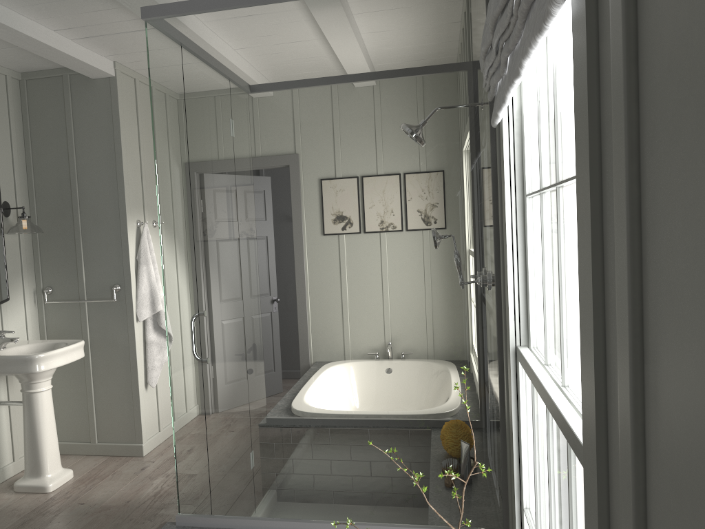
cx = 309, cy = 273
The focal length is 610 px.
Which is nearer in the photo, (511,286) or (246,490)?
(511,286)

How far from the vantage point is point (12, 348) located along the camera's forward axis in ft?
13.1

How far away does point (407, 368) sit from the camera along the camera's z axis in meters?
2.08

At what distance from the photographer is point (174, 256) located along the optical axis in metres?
2.22

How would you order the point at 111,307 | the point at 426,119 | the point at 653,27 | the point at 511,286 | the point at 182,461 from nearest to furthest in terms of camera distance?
the point at 653,27, the point at 511,286, the point at 426,119, the point at 182,461, the point at 111,307

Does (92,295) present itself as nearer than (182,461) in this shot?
No

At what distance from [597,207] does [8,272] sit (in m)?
4.19

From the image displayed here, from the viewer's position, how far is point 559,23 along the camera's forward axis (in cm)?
118

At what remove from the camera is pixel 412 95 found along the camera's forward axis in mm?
2007

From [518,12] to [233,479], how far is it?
5.94 feet

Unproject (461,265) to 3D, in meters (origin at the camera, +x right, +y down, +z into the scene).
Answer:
(0.50, -0.03, 2.01)

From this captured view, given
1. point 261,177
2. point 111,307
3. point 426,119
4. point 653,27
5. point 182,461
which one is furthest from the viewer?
point 111,307

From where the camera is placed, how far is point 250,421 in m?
2.21

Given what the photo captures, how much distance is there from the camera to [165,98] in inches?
86.0

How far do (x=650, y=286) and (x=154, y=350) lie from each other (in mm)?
4175

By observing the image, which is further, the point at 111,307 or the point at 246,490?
the point at 111,307

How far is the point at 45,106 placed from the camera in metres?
4.34

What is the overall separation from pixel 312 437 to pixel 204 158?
107cm

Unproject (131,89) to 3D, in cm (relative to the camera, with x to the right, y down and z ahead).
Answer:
(-129, -133, 441)

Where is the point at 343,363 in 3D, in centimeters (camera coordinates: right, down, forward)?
(12, 31, 212)

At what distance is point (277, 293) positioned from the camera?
2152 millimetres

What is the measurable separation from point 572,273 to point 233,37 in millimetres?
1479

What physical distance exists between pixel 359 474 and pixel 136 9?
2.44 m
